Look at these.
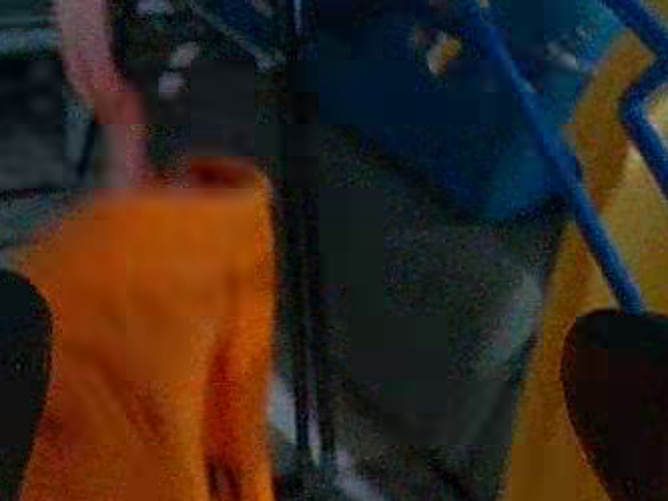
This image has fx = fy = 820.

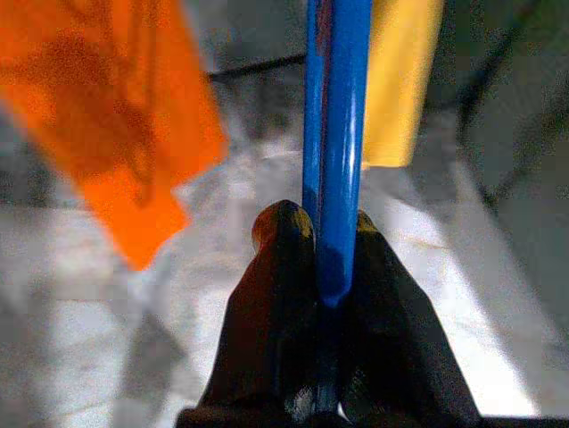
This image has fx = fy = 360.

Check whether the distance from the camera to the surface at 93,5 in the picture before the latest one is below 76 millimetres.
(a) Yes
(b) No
b
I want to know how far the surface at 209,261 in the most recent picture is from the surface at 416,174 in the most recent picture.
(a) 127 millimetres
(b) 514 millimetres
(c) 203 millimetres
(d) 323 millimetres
b
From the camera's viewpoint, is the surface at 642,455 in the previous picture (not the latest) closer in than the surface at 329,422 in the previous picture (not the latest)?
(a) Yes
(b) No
a
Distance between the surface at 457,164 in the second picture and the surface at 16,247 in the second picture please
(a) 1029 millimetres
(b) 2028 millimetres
a
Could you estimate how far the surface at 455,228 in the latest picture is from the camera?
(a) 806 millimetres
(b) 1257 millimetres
a
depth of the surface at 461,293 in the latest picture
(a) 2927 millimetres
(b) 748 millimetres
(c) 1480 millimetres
b
